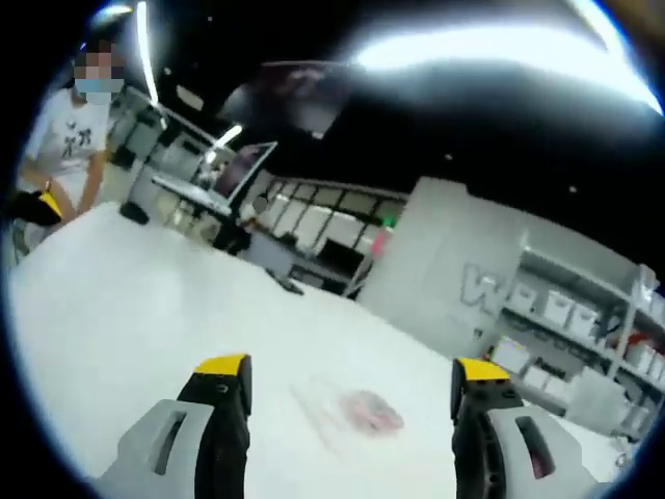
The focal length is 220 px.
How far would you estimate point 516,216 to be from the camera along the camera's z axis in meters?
2.235

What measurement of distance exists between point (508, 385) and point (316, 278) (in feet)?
8.458

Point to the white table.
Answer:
(125, 301)

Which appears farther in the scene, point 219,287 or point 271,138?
point 271,138

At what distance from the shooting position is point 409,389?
38.6 centimetres

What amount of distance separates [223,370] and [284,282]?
2.152ft

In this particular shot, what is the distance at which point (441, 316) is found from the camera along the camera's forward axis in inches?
96.80

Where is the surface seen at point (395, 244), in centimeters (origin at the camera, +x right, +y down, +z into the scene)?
(66.5, -20.3, 298.7)

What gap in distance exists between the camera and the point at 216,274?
444mm

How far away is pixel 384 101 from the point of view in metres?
2.153

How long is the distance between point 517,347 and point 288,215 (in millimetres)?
5244

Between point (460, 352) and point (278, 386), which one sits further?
point (460, 352)

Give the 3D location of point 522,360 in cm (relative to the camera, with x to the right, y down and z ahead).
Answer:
(169.6, 97.6, 146.0)

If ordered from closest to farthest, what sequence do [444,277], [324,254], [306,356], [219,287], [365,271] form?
[306,356] < [219,287] < [444,277] < [365,271] < [324,254]

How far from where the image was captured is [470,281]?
240.0 centimetres

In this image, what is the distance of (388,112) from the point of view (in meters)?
2.334

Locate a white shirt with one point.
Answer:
(64,140)

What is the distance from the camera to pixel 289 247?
8.426 feet

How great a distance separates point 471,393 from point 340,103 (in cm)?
70.6
